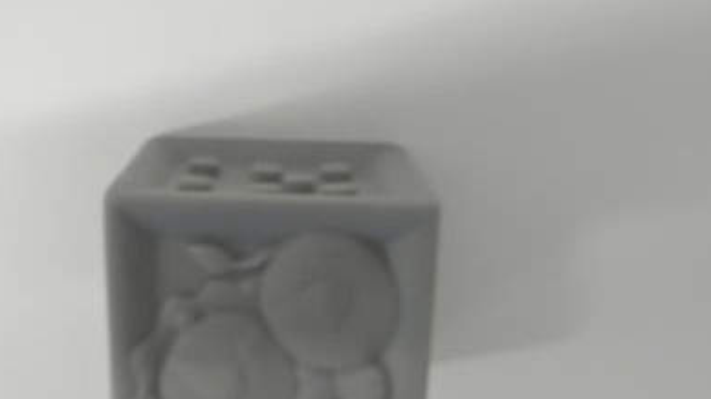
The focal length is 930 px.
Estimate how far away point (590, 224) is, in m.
0.203
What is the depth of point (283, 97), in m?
0.195
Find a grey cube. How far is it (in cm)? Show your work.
Location: (273, 258)
Opposite edges: (110, 313), (431, 318)
Apparent size = √((431 − 110)² + (318 − 313)²) = 321 px
True size ≈ 5.3 cm
Depth = focal length × true size / apparent size = 930 × 5.3 / 321 = 15.4 cm
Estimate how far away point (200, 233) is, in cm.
15.2
